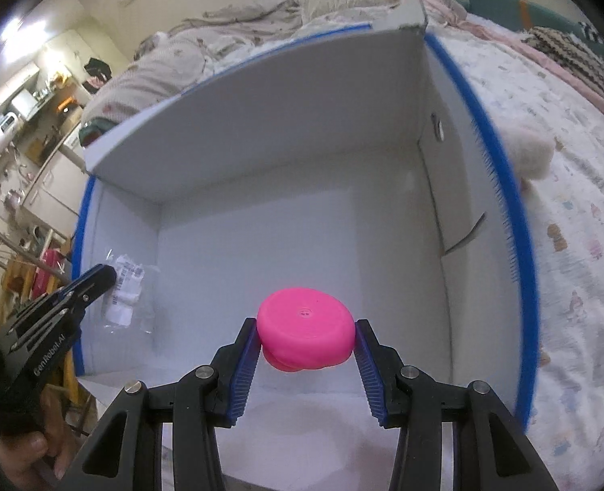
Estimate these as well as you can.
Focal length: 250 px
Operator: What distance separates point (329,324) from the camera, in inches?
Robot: ~4 in
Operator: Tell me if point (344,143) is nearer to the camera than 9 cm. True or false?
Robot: false
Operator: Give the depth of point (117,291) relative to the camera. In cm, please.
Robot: ~16 cm
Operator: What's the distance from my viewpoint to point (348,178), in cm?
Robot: ~22 cm
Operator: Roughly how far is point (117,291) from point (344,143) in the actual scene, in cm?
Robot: ~24 cm
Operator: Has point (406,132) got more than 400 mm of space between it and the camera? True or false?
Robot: false
